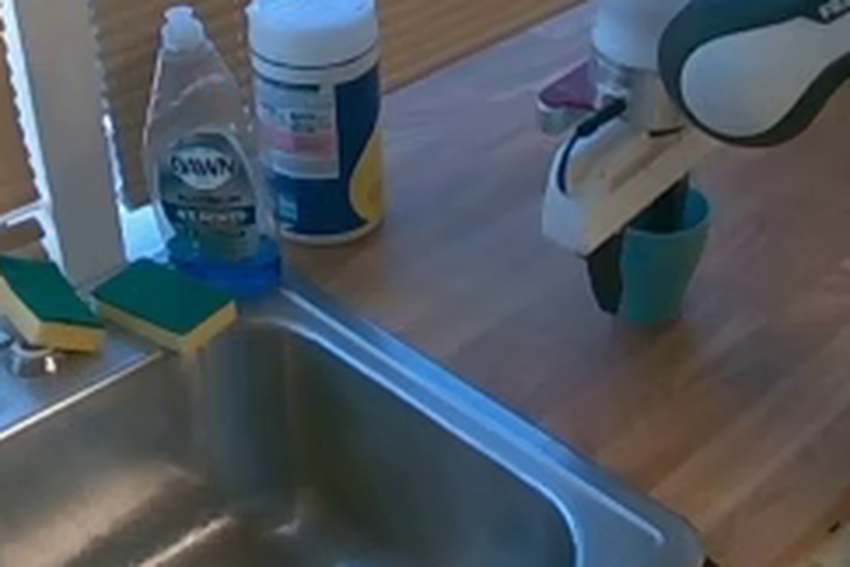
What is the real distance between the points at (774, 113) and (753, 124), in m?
0.014
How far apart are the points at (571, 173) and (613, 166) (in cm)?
3.1
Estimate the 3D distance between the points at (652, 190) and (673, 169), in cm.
2.6
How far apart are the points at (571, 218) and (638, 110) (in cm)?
8.5
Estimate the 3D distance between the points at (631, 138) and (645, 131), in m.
0.016
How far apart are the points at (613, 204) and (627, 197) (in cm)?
1.7
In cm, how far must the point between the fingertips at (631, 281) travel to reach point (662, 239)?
4.2
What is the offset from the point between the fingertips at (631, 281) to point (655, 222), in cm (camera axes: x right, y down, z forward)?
2.0, -4.5, 0.6
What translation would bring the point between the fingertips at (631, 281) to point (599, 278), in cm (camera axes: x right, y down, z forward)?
-3.1, -0.7, -5.2
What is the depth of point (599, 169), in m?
0.934
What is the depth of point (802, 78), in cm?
78.7
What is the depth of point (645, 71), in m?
0.929
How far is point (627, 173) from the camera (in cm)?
97.3
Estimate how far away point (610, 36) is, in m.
0.936
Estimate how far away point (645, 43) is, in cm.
92.0
